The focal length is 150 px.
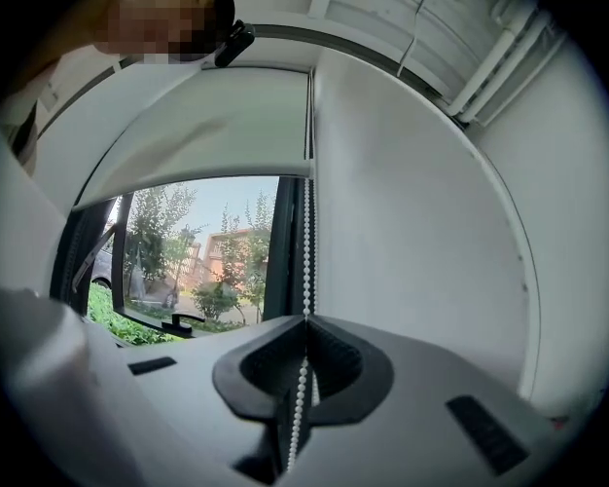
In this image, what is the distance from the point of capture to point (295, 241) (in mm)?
274

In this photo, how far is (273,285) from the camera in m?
0.253

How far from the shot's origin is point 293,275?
24.9cm

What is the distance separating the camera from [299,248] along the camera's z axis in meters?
0.248

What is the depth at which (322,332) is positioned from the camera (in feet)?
0.266

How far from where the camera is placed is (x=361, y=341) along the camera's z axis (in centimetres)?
6.1

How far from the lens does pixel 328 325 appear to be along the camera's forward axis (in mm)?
83

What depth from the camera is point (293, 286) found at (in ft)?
0.785
